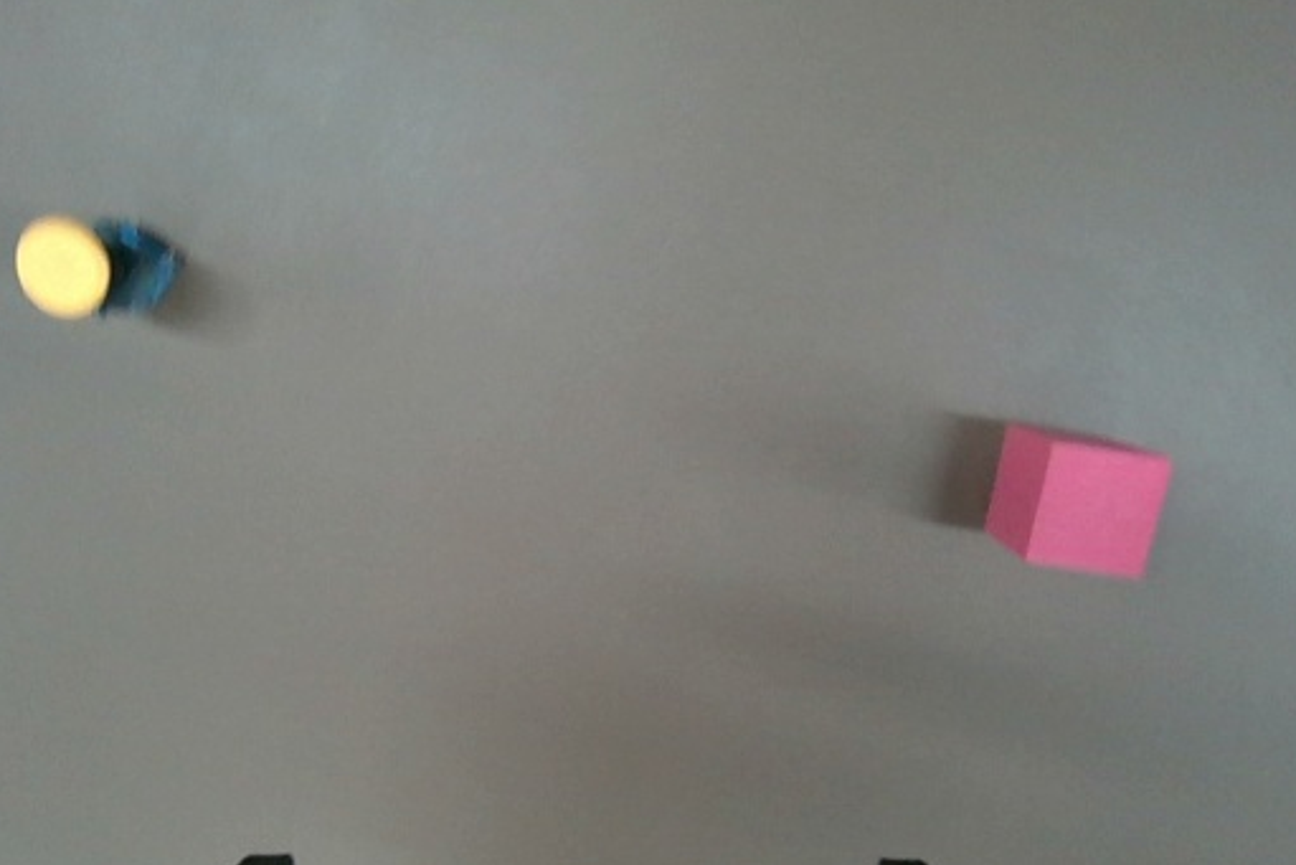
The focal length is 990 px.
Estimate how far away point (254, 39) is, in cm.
46.1
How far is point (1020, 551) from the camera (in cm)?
47.7
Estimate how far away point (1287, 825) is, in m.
0.58
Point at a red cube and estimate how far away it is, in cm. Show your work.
Position in the image: (1076, 500)
Edges: (996, 486), (1157, 521)
Span in the image = √((1157 - 996)² + (521 - 486)²) = 165 px
Actual span ≈ 7.7 cm
Distance from the camera = focal length × actual span / span in the image = 990 × 7.7 / 165 = 46.2 cm
